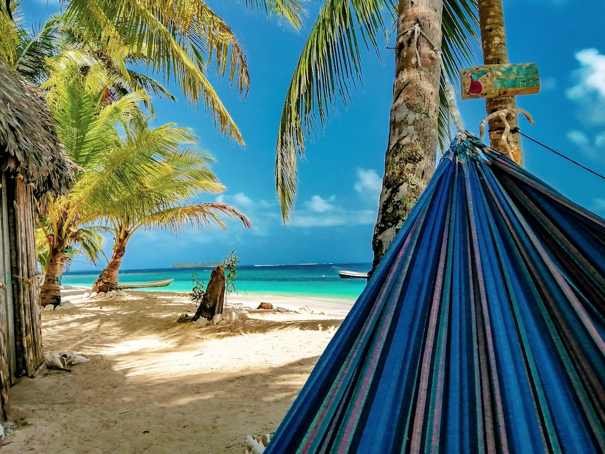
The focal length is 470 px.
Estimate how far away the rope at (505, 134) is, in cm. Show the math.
Edge pixels: (531, 116), (508, 155)
Physical span ≈ 12.3 cm
Span in the image = √((531 − 508)² + (155 − 116)²) = 45 px
Depth = focal length × physical span ÷ span in the image = 470 × 12.3 ÷ 45 = 128.5 cm
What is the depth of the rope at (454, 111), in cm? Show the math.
Edge pixels: (447, 83), (459, 132)
Physical span ≈ 13.4 cm
Span in the image = √((459 − 447)² + (132 − 83)²) = 50 px
Depth = focal length × physical span ÷ span in the image = 470 × 13.4 ÷ 50 = 126.0 cm
